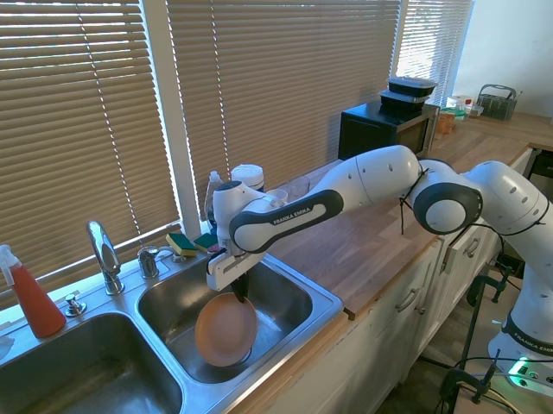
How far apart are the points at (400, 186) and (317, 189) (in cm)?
16.9
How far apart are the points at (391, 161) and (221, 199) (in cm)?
39.3
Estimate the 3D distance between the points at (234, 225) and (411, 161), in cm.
39.1
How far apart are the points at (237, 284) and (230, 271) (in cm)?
6.4
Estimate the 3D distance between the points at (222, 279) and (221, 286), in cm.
2.0
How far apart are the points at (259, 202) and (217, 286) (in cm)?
24.0
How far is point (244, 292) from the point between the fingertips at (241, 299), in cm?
2.8
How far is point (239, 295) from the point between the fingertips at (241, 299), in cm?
2.9
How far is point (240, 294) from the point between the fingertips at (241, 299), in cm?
3.5
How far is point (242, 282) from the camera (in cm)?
95.6
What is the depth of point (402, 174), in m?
0.695
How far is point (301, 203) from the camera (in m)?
0.719
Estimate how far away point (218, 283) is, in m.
0.864
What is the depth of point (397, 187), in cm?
71.3
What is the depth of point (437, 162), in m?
0.743
